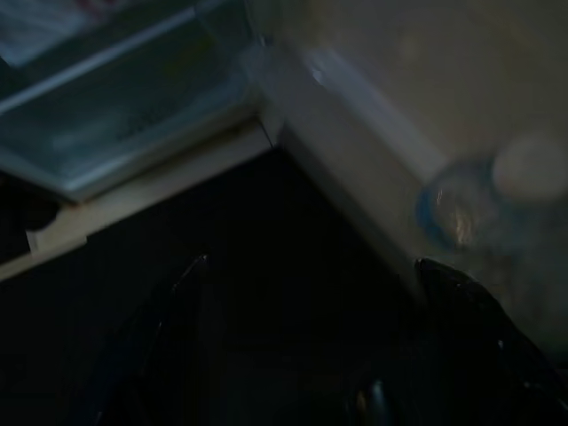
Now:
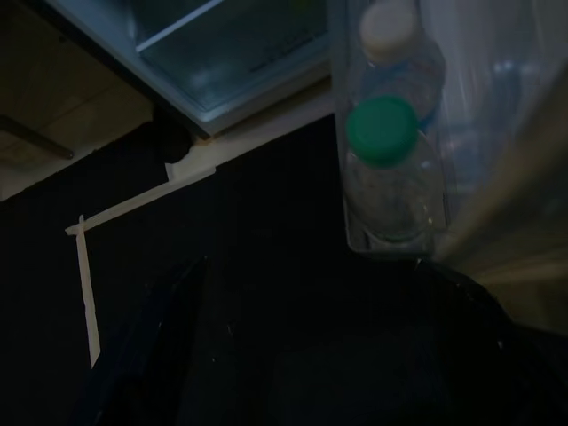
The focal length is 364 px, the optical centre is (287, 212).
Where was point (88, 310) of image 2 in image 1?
out of view
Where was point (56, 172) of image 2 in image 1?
out of view
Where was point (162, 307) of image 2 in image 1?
on the gripper
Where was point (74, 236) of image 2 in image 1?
out of view
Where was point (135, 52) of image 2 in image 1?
out of view
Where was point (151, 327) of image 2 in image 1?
on the gripper
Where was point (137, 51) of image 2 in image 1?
out of view
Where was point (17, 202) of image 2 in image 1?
out of view
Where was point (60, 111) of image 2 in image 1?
out of view
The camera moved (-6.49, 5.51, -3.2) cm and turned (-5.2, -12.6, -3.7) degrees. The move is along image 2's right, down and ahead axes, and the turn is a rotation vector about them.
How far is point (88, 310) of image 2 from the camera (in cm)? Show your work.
Match in image 1: out of view, so can't triangulate
Depth ≈ 81.2 cm
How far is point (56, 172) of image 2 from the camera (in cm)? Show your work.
Match in image 1: out of view, so can't triangulate
Depth ≈ 99.4 cm
